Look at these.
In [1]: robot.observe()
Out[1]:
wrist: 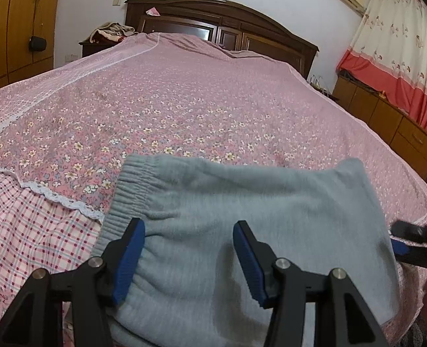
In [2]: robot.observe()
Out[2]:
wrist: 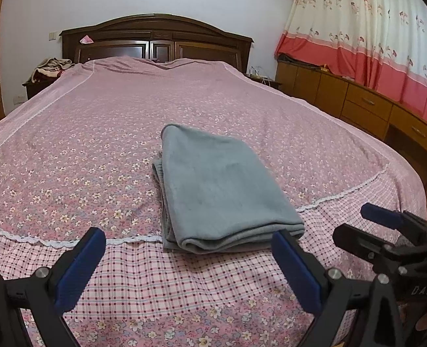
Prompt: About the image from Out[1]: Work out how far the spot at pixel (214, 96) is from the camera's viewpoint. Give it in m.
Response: About 0.447 m.

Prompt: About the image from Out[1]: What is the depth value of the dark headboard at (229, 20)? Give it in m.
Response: Estimated at 1.764 m.

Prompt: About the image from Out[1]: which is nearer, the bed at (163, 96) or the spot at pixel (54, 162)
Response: The spot at pixel (54, 162) is the nearer one.

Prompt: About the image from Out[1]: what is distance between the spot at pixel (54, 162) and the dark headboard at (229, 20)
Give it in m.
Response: Somewhere around 2.362 m.

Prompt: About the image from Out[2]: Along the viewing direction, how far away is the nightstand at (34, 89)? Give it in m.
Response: About 1.225 m.

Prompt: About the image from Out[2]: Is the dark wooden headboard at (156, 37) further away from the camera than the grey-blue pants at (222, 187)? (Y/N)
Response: Y

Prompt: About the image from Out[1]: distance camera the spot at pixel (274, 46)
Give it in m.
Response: I'd estimate 1.930 m.

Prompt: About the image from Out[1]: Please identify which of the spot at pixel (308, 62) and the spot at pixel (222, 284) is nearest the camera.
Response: Pretty sure it's the spot at pixel (222, 284).

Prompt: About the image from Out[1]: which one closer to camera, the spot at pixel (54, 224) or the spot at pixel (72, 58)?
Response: That's the spot at pixel (54, 224).

